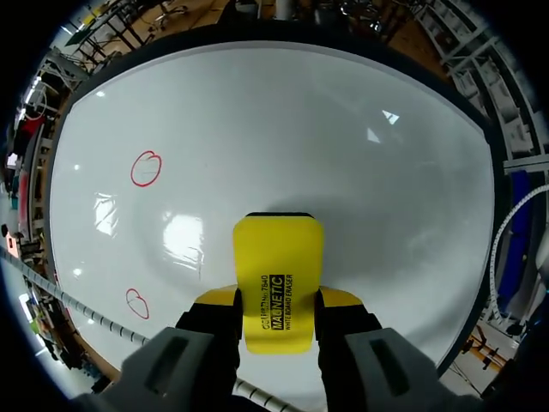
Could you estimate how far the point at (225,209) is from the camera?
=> 5.4 in
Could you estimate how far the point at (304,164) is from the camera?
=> 5.4 in
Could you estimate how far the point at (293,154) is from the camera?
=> 5.4 in
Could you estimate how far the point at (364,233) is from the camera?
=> 5.4 in
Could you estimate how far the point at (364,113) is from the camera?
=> 5.3 in
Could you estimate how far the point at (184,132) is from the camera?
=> 5.4 in
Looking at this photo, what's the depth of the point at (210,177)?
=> 5.4 in
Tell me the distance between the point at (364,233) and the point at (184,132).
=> 7.1 in
